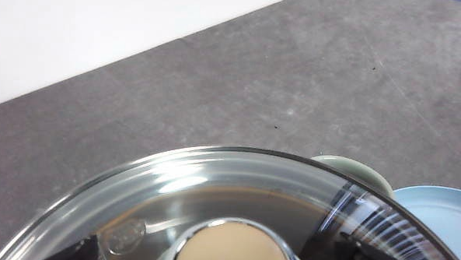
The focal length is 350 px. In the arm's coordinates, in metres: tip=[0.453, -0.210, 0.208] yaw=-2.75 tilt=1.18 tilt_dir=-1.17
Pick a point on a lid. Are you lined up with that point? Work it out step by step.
Lid: pixel (339, 226)
Spot straight below the gripper: (217, 245)
Gap right in the picture ~ 0.074 m
Gap up in the picture ~ 0.061 m
Picture right, in the arm's axes = (cos(yaw), sin(yaw)) = (cos(-2.75), sin(-2.75)) = (-0.924, -0.382)
Picture up, in the arm's axes = (-sin(yaw), cos(yaw)) = (0.382, -0.924)
Move = gap right * picture right + gap up * picture up = 0.074 * (-0.924, -0.382) + 0.061 * (0.382, -0.924) = (-0.045, -0.085) m
Goal = tip + move = (0.453, -0.210) + (-0.045, -0.085) = (0.408, -0.295) m
Length of the move = sqrt((-0.045)**2 + (-0.085)**2) = 0.096 m
Lined up (within 0.02 m)? 0.096 >= 0.02, so no
